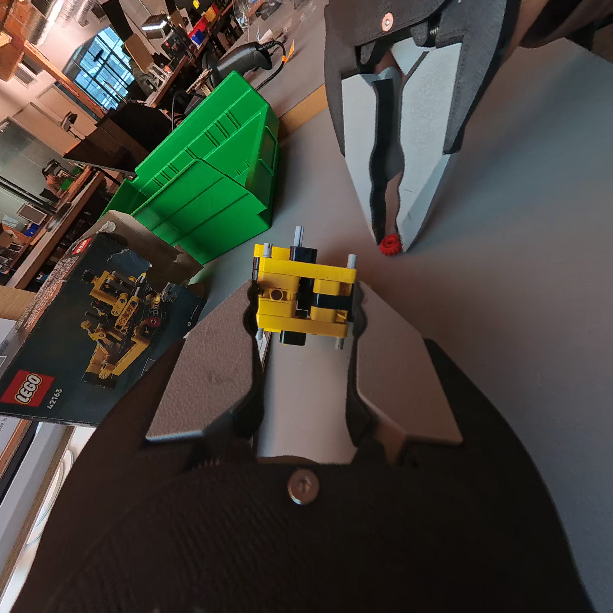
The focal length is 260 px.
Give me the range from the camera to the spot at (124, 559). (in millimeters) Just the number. 41
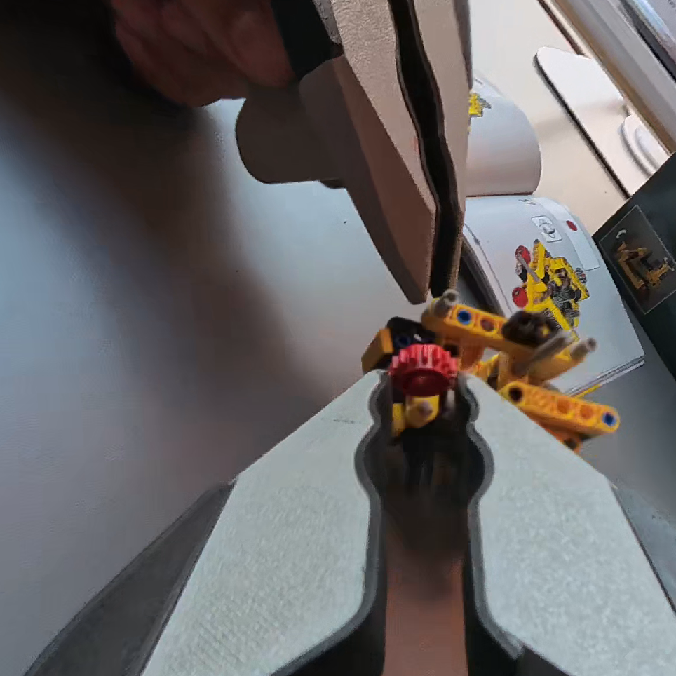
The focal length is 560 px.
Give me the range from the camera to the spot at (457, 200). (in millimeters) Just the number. 171
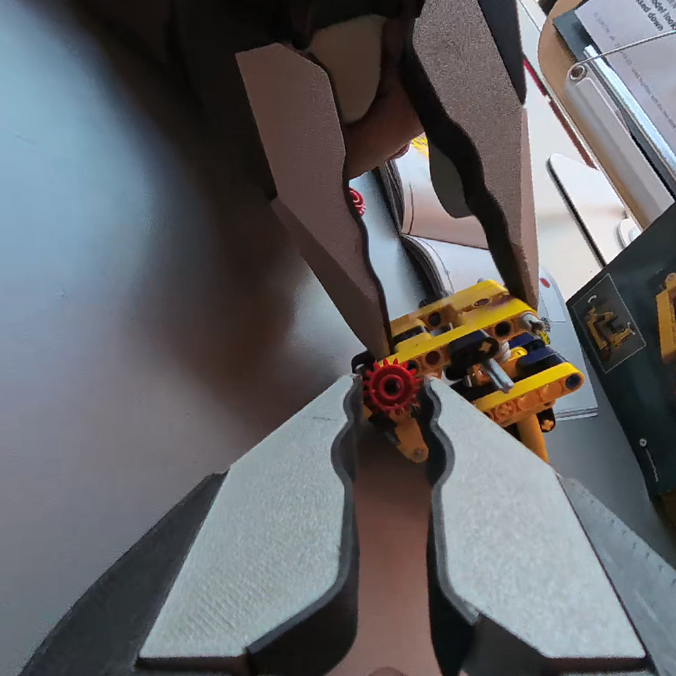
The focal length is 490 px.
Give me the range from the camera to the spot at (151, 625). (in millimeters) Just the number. 64
